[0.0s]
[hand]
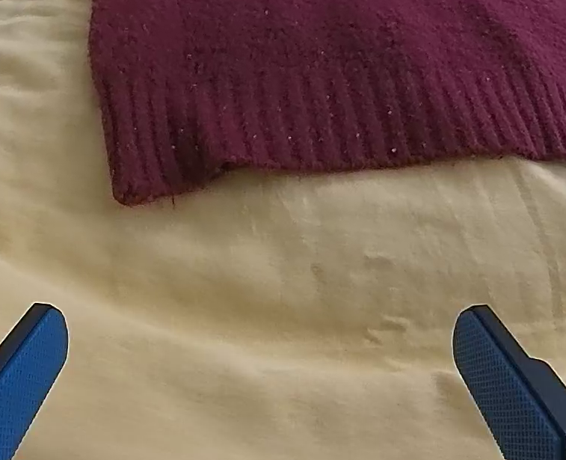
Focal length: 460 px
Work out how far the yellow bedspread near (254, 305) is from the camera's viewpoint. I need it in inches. ~8.5 inches
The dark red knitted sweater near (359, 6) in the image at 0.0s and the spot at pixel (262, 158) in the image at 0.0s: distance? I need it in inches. ~5.4 inches
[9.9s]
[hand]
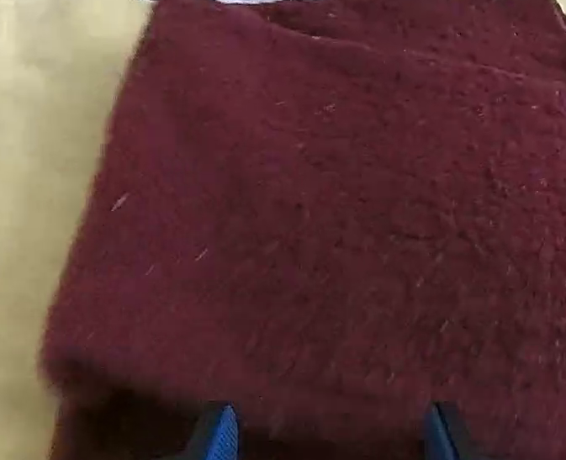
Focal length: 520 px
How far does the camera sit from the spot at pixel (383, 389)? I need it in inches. ~4.8 inches
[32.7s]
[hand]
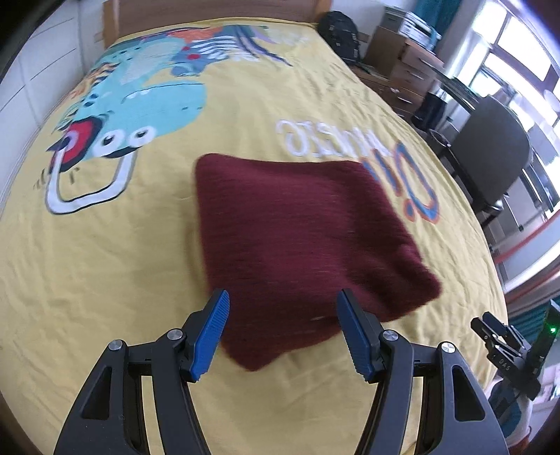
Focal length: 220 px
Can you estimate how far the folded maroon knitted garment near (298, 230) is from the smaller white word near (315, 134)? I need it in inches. ~11.1 inches
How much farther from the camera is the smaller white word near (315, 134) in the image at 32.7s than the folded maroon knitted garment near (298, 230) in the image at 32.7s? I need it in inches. ~7.5 inches
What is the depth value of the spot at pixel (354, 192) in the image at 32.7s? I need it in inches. ~10.4 inches
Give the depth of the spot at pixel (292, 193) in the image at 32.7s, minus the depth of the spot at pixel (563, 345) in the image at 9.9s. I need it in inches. 4.7 inches
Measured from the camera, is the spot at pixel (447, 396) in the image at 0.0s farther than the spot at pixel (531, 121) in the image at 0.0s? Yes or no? no
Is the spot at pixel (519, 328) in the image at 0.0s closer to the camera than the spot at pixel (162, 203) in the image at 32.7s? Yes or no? yes
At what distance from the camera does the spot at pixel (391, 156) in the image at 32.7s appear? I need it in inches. ~17.3 inches
